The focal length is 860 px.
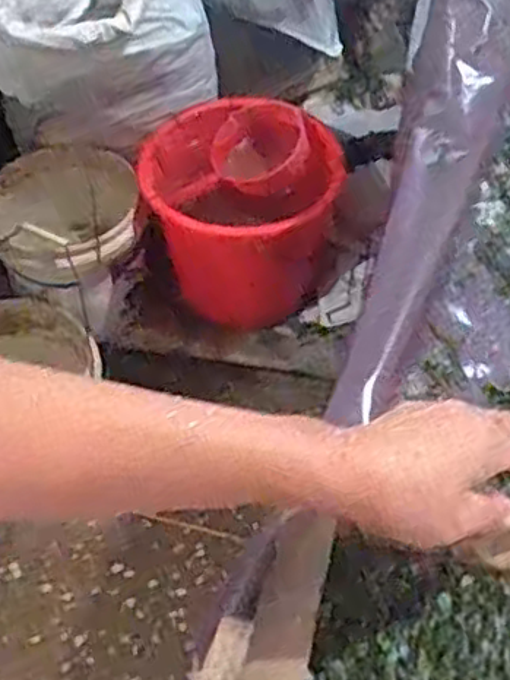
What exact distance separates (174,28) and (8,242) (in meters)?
0.448

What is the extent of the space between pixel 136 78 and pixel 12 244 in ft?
1.131

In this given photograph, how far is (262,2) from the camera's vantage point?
61.61 inches

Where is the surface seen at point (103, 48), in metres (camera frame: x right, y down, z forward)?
(-0.239, -0.458, 1.336)

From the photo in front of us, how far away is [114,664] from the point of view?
1411 millimetres

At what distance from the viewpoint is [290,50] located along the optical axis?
1655 mm

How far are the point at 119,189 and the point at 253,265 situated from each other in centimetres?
30.6

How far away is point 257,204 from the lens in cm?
156.6

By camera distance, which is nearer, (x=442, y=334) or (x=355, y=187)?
(x=442, y=334)

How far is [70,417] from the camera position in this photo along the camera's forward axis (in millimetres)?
383

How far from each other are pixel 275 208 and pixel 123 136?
0.302 metres

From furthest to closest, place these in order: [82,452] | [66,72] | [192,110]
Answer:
[192,110]
[66,72]
[82,452]

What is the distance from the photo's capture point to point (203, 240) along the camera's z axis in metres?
1.483

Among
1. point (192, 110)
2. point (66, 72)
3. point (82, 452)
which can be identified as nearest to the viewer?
point (82, 452)

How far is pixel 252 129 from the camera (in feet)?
4.984

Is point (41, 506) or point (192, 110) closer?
point (41, 506)

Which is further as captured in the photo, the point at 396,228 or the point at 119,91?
the point at 119,91

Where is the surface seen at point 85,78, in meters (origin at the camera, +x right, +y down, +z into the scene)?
(-0.275, -0.426, 1.384)

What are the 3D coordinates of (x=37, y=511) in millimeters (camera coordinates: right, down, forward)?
(-99, 77, 400)

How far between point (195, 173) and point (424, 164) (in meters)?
0.741

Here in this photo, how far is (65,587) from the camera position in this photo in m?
1.486

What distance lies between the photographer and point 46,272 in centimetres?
142.7

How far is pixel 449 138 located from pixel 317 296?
2.438 ft
